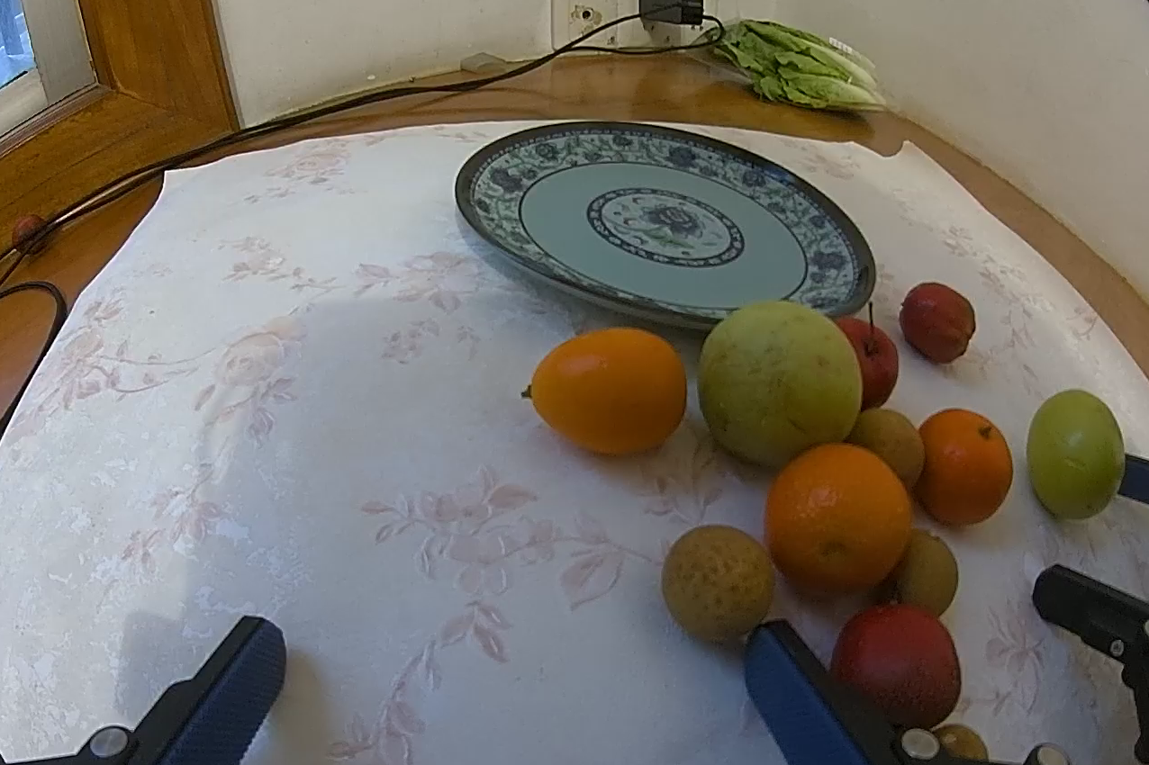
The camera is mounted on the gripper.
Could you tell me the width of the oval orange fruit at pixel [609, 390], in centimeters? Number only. 3
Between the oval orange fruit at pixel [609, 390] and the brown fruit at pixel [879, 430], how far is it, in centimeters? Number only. 8
